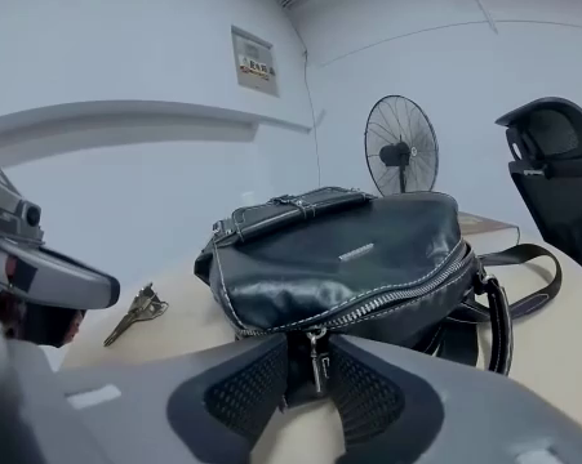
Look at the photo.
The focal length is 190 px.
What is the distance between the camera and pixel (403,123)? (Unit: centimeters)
It's about 114.6 cm away.

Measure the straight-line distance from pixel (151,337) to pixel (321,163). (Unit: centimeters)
roughly 182.3 cm

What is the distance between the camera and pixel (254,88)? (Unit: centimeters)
Estimated at 124.9 cm.

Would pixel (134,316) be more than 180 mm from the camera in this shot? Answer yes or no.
yes

